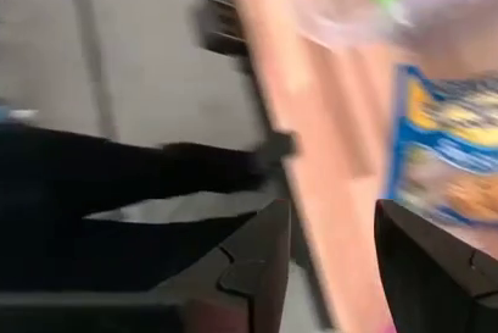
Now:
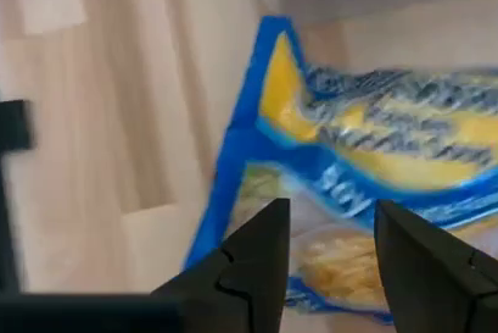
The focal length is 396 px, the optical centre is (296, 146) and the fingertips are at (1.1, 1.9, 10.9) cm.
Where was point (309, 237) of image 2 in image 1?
[444, 180]
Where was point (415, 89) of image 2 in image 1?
out of view
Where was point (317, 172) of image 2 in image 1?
[441, 146]
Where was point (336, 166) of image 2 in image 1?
[450, 141]
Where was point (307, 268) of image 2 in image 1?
[446, 200]
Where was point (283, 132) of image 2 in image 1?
[420, 126]
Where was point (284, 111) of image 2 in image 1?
[418, 115]
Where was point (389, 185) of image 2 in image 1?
[486, 147]
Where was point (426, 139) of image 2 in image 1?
out of view
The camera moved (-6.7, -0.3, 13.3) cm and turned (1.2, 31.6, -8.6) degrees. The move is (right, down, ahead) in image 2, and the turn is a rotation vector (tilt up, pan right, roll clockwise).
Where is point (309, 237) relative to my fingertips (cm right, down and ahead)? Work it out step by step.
Same point in image 1: (444, 180)
Lens distortion: small
Without the rotation = (444, 180) rotated by (-1.2, -31.6, 8.6) degrees = (212, 192)
Shift in x = 212 − 309 = -97 px
Pixels from centre = 212 − 296 = -84 px
Depth = (focal length × move right − pixels from centre × move ahead) ÷ shift = (396 × (-6.7) − (-84) × 13.3) ÷ (-97) = (-2653.2 − (-1117.2)) ÷ (-97) = -1536 ÷ (-97) = 15.8 cm
Right of the camera = (x − centre x) × depth ÷ focal length = (309 − 296) × 15.8 ÷ 396 = 0.5 cm
Down from the camera = (y − centre y) × depth ÷ focal length = (237 − 146) × 15.8 ÷ 396 = 3.6 cm
Offset = (right, down, depth) − fingertips = (0.5, 3.6, 15.8) − (1.1, 1.9, 10.9) = (-0.6, 1.7, 4.9) cm
Between the fingers? no
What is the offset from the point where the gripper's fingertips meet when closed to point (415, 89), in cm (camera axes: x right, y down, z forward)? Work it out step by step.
Same point in image 1: out of view, so can't triangulate
Depth by eye ≈ 15.4 cm
Right of the camera = (x − centre x) × depth ÷ focal length = (415 − 296) × 15.4 ÷ 396 = 4.6 cm
Down from the camera = (y − centre y) × depth ÷ focal length = (89 − 146) × 15.4 ÷ 396 = -2.2 cm
Offset = (right, down, depth) − fingertips = (4.6, -2.2, 15.4) − (1.1, 1.9, 10.9) = (3.5, -4.1, 4.5) cm
Between the fingers? no
